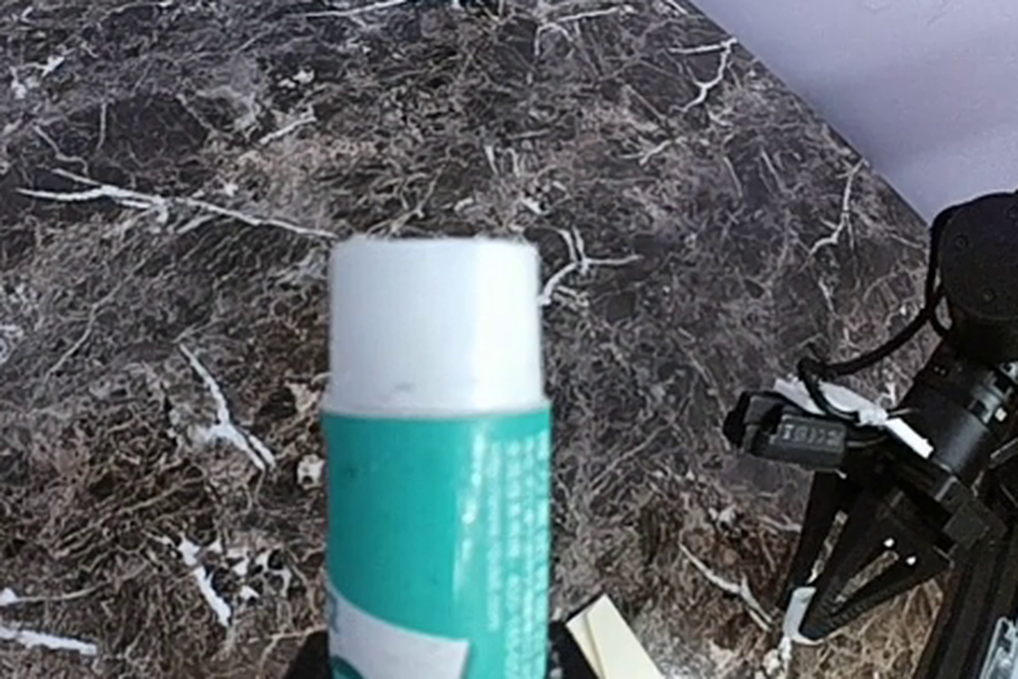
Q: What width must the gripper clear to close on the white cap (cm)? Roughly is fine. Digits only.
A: 2
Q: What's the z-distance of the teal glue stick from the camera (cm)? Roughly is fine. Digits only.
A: 7
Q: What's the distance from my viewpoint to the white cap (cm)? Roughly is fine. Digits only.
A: 7
